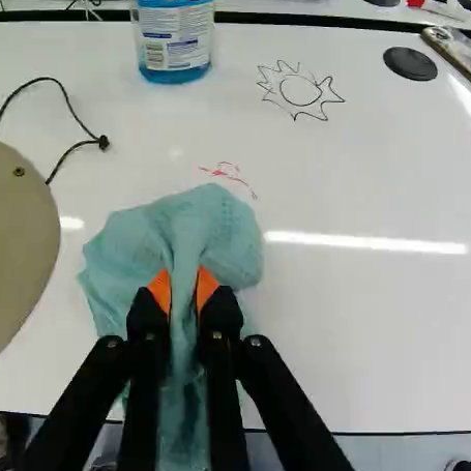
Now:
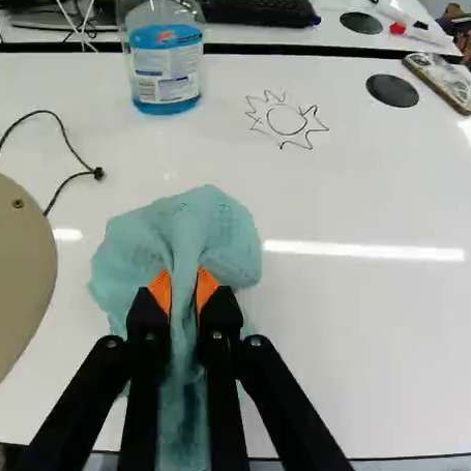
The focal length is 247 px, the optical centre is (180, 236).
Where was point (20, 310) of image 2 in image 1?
[22, 278]
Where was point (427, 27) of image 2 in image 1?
[445, 1]
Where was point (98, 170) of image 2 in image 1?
[103, 138]
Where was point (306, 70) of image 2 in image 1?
[321, 41]
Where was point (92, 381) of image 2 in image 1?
on the gripper
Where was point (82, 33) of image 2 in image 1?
[86, 1]
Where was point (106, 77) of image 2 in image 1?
[110, 45]
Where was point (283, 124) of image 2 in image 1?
[296, 95]
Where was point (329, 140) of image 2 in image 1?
[344, 112]
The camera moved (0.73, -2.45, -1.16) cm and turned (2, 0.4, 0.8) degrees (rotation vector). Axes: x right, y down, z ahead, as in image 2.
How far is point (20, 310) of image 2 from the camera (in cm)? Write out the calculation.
Same point in image 1: (22, 278)
Lens distortion: small
Without the rotation = (22, 278) rotated by (-2, -0.4, -0.8) degrees = (19, 289)
Parallax in y = 289 - 310 = -21 px
Pixels from centre = 289 - 236 = 53 px
Depth = (focal length · move down - pixels from centre · move ahead) / parallax = (247 · (-2.45) - 53 · (-1.16)) / (-21) = (-605.15 - (-61.48)) / (-21) = -543.67 / (-21) = 25.9 cm
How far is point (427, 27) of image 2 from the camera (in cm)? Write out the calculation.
Same point in image 1: (445, 1)
Lens distortion: too large to triangulate
Depth by eye ≈ 48.4 cm
